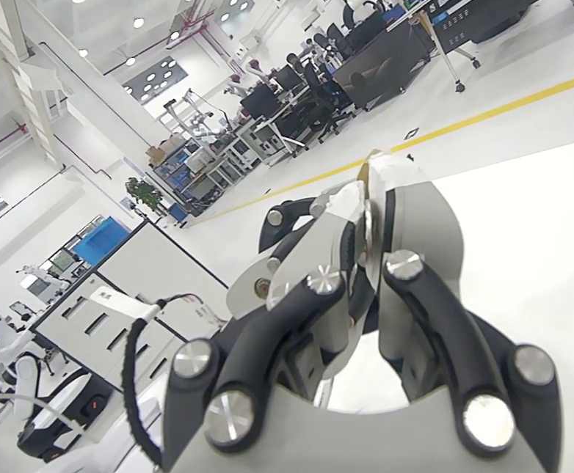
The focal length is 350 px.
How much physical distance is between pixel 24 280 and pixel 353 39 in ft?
20.694

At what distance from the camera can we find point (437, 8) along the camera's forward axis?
2.418 metres

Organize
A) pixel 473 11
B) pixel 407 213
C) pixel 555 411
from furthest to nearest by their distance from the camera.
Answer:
1. pixel 473 11
2. pixel 407 213
3. pixel 555 411

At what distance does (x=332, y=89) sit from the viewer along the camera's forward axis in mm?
4738

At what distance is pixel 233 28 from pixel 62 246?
4959 millimetres

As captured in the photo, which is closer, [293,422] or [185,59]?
[293,422]

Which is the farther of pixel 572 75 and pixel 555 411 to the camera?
pixel 572 75

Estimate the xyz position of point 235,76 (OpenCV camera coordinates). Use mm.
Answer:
(-1004, -3082, 6542)

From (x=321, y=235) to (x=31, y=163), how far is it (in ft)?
26.362

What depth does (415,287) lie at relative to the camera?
92mm

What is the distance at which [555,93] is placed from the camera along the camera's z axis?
1.651 meters

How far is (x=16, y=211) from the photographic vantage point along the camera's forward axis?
644.2cm

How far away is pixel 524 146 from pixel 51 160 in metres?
7.582

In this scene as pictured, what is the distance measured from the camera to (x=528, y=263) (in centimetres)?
32.0

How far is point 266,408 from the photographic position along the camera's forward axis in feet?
0.258

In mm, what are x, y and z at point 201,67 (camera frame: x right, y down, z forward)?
(-1683, -3295, 6643)

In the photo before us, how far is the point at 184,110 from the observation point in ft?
21.512

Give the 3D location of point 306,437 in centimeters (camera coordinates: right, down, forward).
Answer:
(0.4, 3.9, 7.5)

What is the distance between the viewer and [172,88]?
21.441 ft

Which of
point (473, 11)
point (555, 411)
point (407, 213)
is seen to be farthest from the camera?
point (473, 11)

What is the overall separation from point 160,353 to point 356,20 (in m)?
4.079

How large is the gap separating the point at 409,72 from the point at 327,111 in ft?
4.267

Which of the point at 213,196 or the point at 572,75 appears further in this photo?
the point at 213,196
